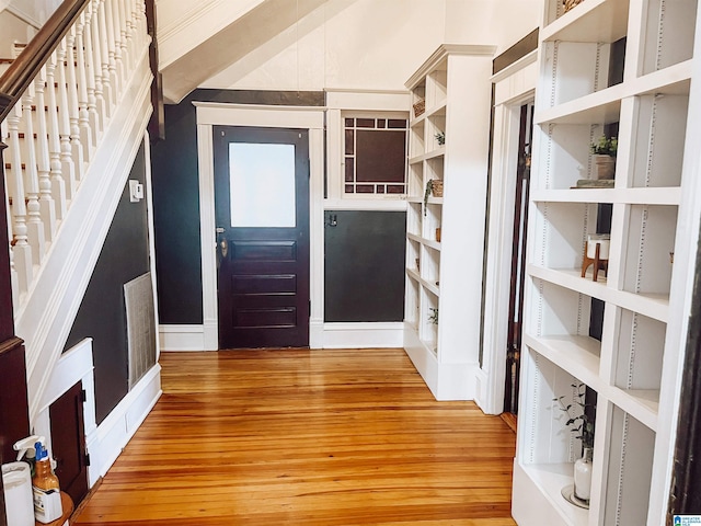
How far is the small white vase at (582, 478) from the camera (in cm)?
186.2
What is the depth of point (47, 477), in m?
1.513
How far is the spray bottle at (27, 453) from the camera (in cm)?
152.8
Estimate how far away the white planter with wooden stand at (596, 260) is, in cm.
171.3
